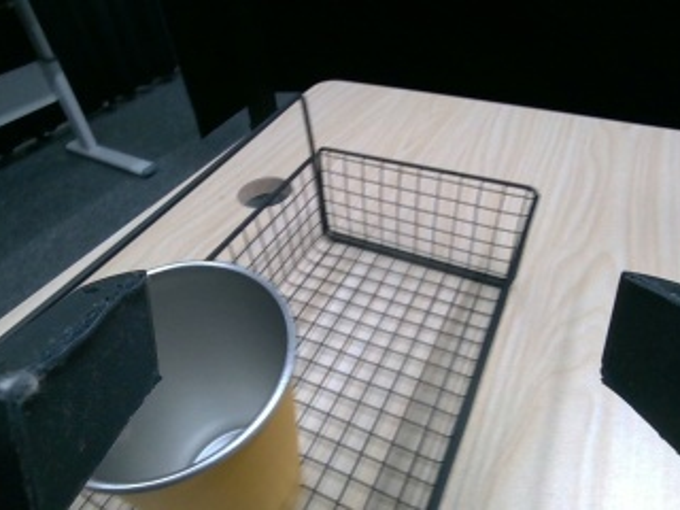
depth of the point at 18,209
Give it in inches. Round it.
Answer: Around 63 inches.
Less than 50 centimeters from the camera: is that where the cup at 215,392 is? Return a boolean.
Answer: true
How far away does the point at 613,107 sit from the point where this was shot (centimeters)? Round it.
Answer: Estimated at 61 centimeters.
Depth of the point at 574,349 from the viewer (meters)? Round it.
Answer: I'd say 0.27 meters.
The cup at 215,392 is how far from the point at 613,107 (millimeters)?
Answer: Close to 631 millimeters.
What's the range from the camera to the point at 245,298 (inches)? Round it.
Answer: Close to 7 inches.
